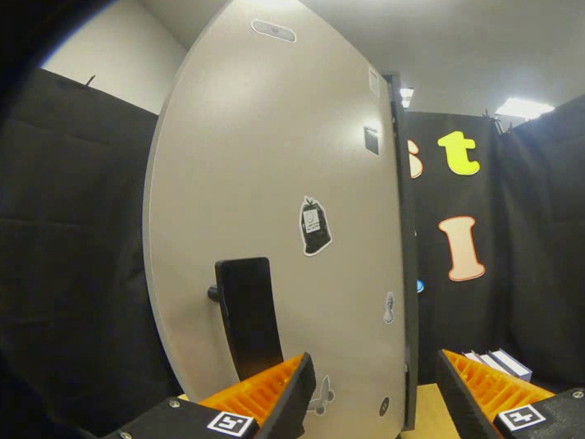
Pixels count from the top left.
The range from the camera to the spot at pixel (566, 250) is 0.543 meters.
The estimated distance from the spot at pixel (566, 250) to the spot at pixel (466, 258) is 0.416 meters.
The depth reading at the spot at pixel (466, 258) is 0.888 meters.
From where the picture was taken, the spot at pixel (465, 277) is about 0.870 meters away.
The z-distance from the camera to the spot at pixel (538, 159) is 0.701 meters.
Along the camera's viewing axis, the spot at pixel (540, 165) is 0.696 meters out.
